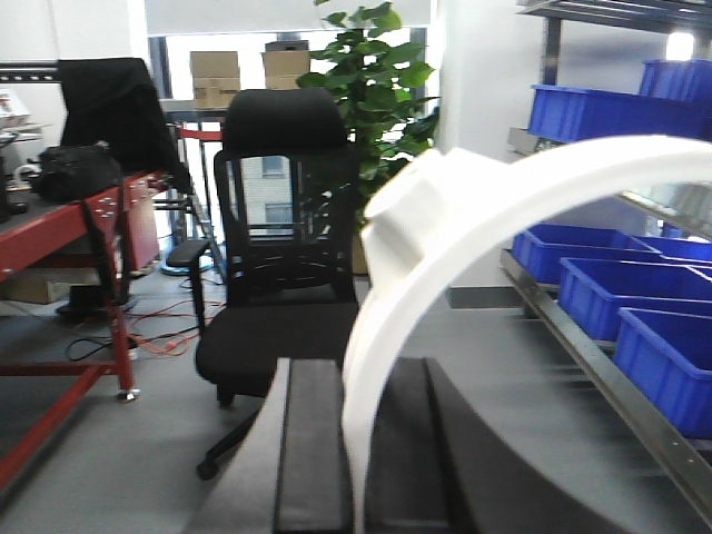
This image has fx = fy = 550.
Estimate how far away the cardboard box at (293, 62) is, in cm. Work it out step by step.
Actual span ≈ 23.1 cm
Opposite edges: (264, 64), (309, 62)
Span in the image = √((309 - 264)² + (64 - 62)²) = 45 px
Depth = focal length × actual span / span in the image = 550 × 23.1 / 45 = 282.3 cm
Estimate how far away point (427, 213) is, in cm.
8.9
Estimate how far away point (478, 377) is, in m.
2.08
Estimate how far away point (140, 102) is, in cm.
200.2
